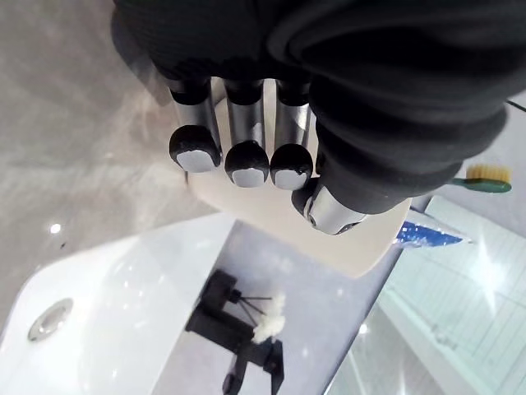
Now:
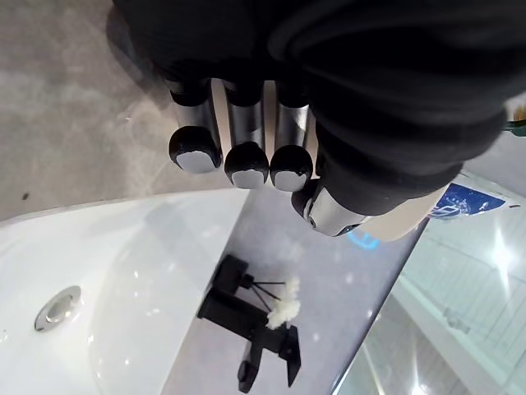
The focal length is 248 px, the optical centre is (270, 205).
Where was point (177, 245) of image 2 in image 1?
[168, 259]
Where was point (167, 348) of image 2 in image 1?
[155, 361]
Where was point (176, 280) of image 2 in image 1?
[166, 293]
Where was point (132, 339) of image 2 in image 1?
[121, 351]
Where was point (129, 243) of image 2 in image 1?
[121, 256]
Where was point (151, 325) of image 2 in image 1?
[140, 337]
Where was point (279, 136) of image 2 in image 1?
on the gripper
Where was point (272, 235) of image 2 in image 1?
[263, 249]
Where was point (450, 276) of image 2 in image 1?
[437, 293]
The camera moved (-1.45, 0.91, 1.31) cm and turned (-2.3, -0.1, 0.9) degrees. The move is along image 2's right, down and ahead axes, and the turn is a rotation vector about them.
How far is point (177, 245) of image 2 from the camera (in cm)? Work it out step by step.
In image 1: (168, 259)
Lens distortion: small
Without the rotation = (168, 259) rotated by (2.3, 0.1, -0.9) degrees = (170, 250)
Shift in x = 170 - 177 = -7 px, too small to triangulate
Depth ≈ 33.5 cm
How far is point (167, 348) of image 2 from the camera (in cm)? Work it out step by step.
In image 1: (155, 361)
Lens distortion: small
Without the rotation = (155, 361) rotated by (2.3, 0.1, -0.9) degrees = (161, 349)
Shift in x = 161 - 167 = -6 px, too small to triangulate
Depth ≈ 36.0 cm
